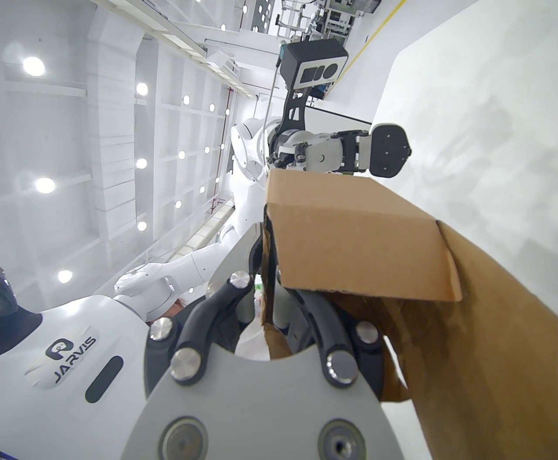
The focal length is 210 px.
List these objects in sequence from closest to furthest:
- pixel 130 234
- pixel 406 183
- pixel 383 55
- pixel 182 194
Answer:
pixel 406 183
pixel 383 55
pixel 130 234
pixel 182 194

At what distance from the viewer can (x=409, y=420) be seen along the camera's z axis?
21.4 cm

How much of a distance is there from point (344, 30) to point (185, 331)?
4.46m

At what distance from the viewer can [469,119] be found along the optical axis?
9.25 inches

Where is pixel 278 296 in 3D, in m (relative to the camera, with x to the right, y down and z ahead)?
(0.001, 0.033, 0.083)

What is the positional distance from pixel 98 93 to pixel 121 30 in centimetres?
110.7

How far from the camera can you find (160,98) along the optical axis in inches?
170.13

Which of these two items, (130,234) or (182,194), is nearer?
(130,234)

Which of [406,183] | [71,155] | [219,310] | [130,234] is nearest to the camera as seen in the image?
[219,310]

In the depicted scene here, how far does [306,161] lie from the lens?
241 mm

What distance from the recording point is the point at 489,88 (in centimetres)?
21.1

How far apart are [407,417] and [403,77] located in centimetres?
57.9

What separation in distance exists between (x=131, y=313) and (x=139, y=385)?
5.24 inches

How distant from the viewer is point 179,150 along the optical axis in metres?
5.34

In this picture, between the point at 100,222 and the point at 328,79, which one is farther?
the point at 100,222

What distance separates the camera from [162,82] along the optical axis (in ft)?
13.91

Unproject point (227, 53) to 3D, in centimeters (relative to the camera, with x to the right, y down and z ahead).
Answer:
(-101.1, -350.7, 435.3)

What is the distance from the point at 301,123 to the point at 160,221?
5.99 metres

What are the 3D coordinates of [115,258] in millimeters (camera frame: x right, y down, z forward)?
(-3475, 940, 4360)

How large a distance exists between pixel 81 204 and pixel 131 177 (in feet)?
3.43

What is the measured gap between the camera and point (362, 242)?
8.3cm

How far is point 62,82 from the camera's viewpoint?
2.77m

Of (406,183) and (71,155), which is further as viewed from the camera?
(71,155)
